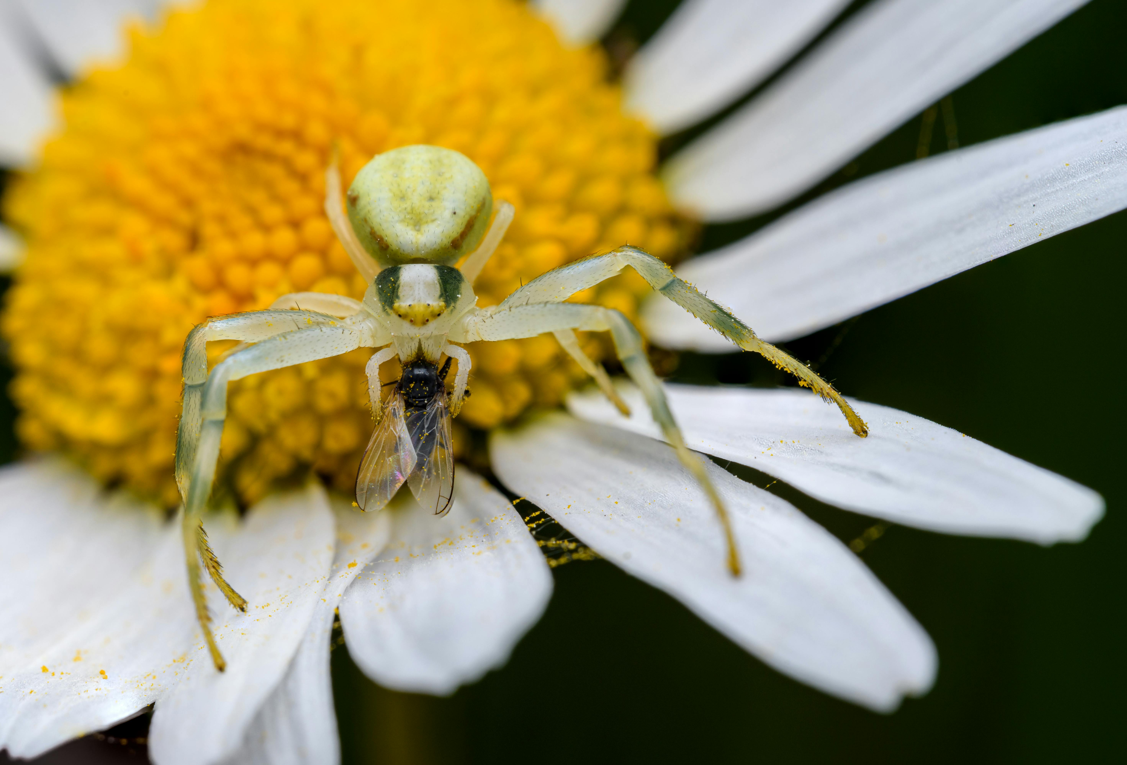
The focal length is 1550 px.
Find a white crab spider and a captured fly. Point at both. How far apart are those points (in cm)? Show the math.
White crab spider: at (424, 331), depth ≈ 4.0 cm
Captured fly: at (411, 443), depth ≈ 3.8 cm
Offset in the image plane ≈ 0.3 cm
Depth offset = 4.0 - 3.8 = 0.2 cm
Distance = √(offset in the image plane² + depth offset²) = √(0.3² + 0.2²) = 0.4 cm
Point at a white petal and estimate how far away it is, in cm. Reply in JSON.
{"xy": [875, 462], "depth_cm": 3.5}
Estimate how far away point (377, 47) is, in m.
0.04
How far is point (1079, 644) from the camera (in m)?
0.04
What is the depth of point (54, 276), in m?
0.05
